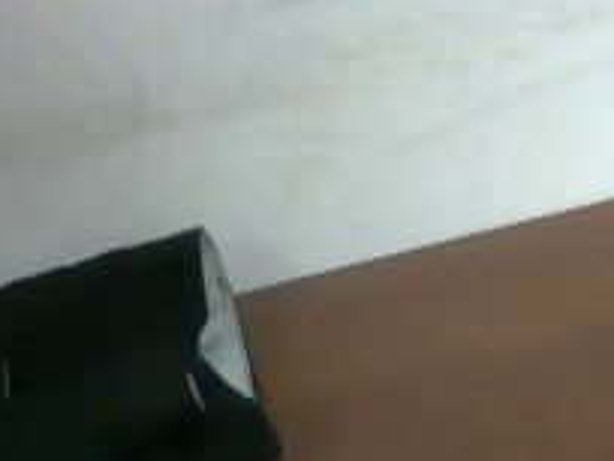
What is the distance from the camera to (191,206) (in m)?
0.636

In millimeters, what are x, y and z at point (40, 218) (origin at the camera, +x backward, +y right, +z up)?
(-647, -162, 5)

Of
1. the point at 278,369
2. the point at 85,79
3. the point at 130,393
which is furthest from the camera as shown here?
the point at 85,79

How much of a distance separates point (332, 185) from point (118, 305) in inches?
6.23

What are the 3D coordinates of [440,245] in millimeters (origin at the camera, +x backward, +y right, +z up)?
(-625, 87, -10)

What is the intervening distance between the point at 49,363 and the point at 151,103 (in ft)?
0.597

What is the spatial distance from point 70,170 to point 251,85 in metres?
0.124

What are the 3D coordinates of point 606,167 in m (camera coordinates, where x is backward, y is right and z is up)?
(-0.604, 0.189, 0.040)

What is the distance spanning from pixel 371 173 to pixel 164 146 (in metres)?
0.126

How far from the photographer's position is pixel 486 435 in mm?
422

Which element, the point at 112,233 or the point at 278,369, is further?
the point at 112,233

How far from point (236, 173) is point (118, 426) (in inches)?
9.37

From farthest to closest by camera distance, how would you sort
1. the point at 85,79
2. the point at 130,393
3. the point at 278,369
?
the point at 85,79 > the point at 278,369 > the point at 130,393

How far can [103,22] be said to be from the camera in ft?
1.965

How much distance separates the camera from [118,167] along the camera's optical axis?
0.630m

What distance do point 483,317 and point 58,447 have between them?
22.7 centimetres

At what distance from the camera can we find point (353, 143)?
2.009ft

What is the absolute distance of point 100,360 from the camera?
0.482 m

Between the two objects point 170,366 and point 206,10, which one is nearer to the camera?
point 170,366

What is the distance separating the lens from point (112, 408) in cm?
43.0

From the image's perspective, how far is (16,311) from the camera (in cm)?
57.7

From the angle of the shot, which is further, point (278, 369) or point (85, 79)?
point (85, 79)

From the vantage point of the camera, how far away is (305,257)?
2.110ft
